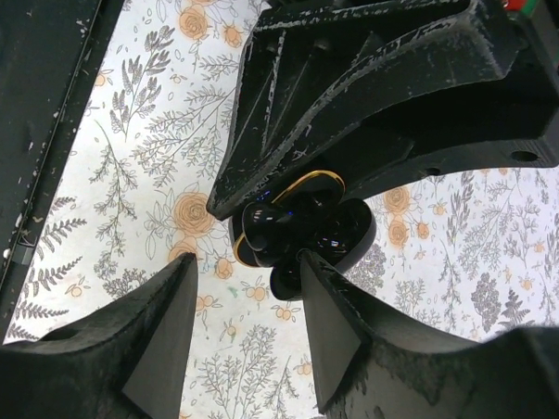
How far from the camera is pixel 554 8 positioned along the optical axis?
10.9 centimetres

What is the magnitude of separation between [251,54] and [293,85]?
0.028 meters

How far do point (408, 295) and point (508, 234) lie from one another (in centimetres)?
19.5

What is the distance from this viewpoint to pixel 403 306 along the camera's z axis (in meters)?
0.467

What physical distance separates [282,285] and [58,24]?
0.290 meters

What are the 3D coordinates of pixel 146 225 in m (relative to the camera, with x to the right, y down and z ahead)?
(-0.114, 0.014, 0.336)

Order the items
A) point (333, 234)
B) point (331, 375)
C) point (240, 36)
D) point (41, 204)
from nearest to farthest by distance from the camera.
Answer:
point (331, 375), point (333, 234), point (41, 204), point (240, 36)

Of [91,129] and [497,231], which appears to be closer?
[91,129]

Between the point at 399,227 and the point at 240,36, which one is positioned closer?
the point at 240,36

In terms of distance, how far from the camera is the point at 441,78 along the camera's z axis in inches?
4.34

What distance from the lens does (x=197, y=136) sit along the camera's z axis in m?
0.361

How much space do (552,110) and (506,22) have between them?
41 mm

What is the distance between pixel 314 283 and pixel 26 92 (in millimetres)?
293

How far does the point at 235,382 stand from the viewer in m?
0.366

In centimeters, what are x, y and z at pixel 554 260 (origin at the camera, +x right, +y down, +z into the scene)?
(39.9, 7.4, 60.8)

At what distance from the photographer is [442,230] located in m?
0.501

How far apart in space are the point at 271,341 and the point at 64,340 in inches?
13.25

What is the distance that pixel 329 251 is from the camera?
0.513ft

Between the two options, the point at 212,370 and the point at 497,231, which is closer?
the point at 212,370

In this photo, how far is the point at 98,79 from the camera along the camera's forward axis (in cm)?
32.3

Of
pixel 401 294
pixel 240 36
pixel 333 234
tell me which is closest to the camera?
pixel 333 234

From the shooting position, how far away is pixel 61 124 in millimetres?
307

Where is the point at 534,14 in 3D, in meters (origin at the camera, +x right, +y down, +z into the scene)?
(0.062, -0.048, 0.103)
